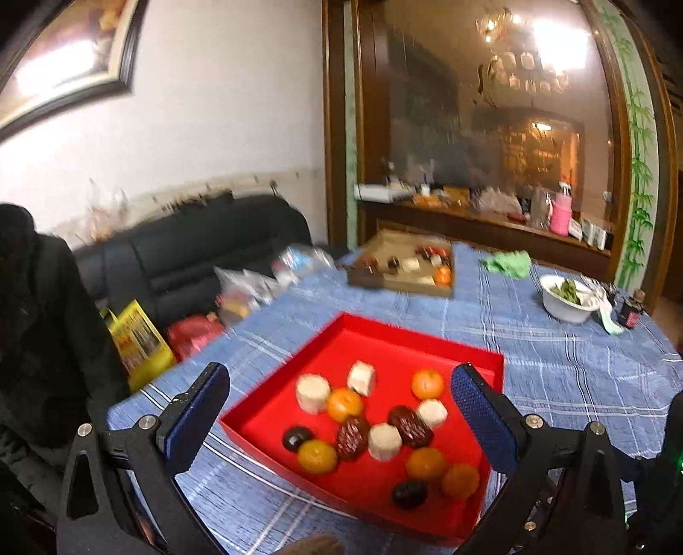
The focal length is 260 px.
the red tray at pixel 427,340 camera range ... 32.0 cm.
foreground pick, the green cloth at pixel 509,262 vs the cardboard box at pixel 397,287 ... The cardboard box.
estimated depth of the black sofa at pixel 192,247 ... 98.0 cm.
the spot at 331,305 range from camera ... 44.7 cm.
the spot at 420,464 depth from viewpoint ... 16.9 cm.
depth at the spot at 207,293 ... 98.3 cm.
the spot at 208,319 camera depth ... 77.8 cm.
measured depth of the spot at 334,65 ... 112.4 cm.
